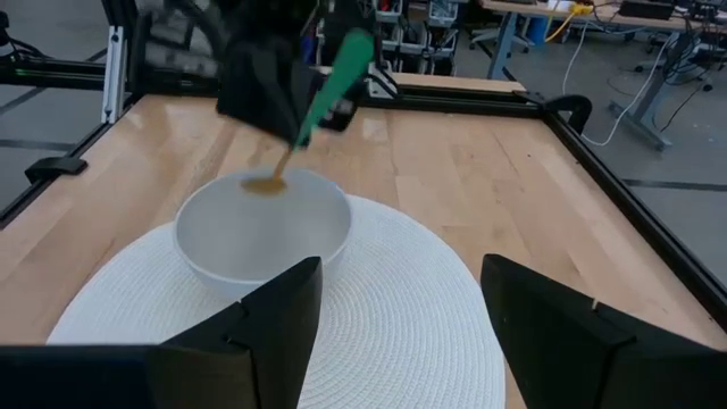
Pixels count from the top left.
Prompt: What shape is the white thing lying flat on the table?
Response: Round

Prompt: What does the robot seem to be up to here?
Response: It seems to be stirring in or reaching into a white bowl with a green-handled utensil.

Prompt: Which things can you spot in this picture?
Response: There is a white bowl on a white mat, a green-handled utensil, black grippers, a wooden table, and desks and cables in the background.

Prompt: So which is further, the surface at (628,138) or the surface at (237,202)? Reply in plain English.
Response: My answer is the surface at (628,138).

Prompt: what is distance of the surface at (603,65) to the camera
Reply in plain English.
Response: I'd say 3669 millimetres.

Prompt: Estimate the camera's range to the bowl seen at (261,232). Reply in plain English.
Response: About 365 millimetres.

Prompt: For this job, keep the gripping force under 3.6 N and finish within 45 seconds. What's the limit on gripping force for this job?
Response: Under 3.6 N

